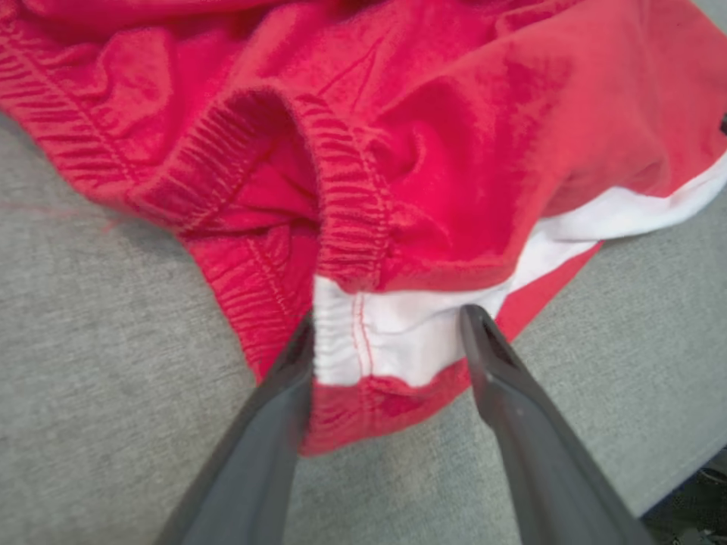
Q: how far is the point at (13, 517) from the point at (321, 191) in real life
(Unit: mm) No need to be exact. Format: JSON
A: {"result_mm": 106}
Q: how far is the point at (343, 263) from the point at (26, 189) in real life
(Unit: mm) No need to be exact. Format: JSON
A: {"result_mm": 99}
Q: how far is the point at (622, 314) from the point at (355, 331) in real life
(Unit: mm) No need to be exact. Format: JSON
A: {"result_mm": 117}
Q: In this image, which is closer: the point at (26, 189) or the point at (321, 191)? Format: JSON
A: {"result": "point at (321, 191)"}
